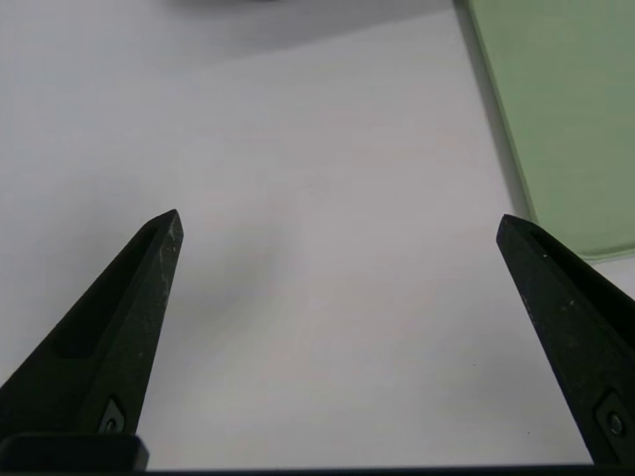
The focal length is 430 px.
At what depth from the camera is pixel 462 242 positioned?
311mm

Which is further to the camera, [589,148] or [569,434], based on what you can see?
[589,148]

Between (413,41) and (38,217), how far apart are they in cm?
33.8

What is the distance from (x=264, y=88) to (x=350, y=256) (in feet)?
0.513

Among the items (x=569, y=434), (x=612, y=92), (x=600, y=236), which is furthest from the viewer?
(x=612, y=92)

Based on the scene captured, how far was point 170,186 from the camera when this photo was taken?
339 mm

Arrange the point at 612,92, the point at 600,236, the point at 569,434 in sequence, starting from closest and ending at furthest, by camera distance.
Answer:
the point at 569,434, the point at 600,236, the point at 612,92

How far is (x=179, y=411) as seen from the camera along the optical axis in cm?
30.2

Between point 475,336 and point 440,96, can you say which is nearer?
point 475,336

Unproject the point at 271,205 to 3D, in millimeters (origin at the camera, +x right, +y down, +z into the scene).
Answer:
(-36, -25, 329)

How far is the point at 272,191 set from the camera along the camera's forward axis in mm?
331

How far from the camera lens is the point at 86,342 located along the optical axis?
7.7cm

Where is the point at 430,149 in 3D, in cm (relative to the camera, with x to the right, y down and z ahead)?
(8.6, -6.7, 32.8)

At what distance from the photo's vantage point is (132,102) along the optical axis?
0.358 metres

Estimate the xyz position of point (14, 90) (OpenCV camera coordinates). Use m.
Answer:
(-0.270, -0.131, 0.371)

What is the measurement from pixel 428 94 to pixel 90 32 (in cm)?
30.3

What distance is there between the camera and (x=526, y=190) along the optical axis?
1.022ft

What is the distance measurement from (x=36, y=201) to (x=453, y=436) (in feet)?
1.204

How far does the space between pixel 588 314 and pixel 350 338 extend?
227mm

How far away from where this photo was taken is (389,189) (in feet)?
1.062

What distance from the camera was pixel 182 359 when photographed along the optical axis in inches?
12.19
